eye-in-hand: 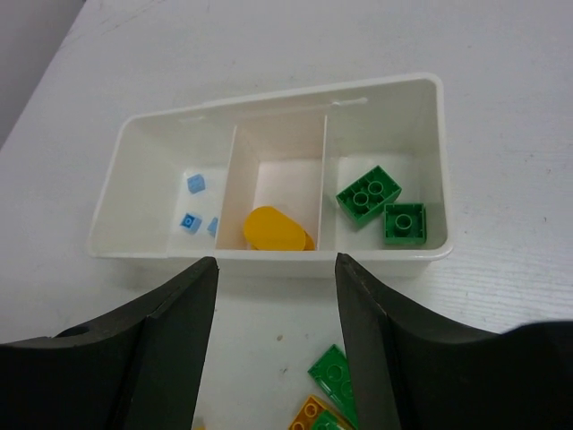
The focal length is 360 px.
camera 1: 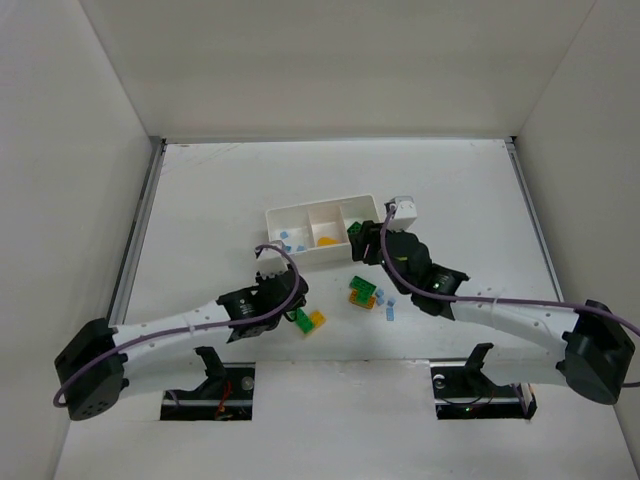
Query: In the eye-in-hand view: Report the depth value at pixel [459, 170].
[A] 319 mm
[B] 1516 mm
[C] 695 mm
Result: A
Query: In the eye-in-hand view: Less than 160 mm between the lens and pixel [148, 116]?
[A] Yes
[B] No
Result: B
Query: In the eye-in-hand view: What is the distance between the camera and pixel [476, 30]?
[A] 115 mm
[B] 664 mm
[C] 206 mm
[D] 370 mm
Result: D
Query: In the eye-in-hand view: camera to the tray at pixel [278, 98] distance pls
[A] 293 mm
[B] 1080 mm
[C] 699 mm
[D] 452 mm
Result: A
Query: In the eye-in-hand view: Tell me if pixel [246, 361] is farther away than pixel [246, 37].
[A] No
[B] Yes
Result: A
